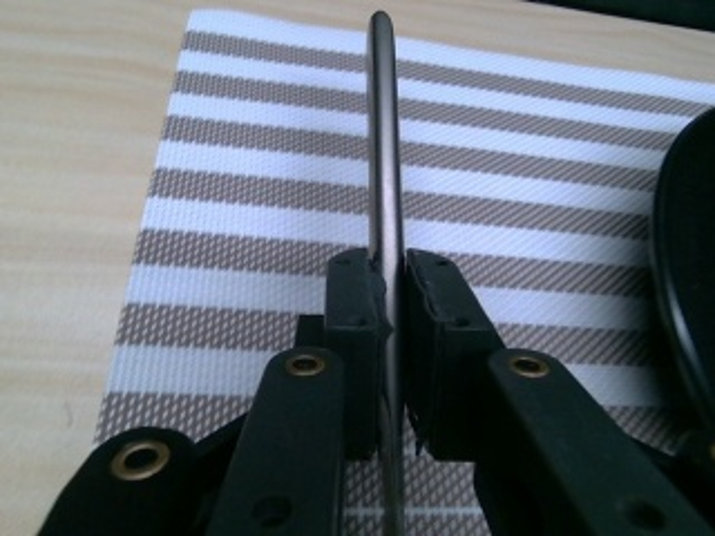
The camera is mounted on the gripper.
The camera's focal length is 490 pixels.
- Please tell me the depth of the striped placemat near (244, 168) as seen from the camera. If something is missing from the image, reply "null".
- 15.0 cm
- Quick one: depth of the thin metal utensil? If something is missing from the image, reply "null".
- 11.4 cm
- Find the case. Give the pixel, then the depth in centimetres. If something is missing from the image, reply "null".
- null
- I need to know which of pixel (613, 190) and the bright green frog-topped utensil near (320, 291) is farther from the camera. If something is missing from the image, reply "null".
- null
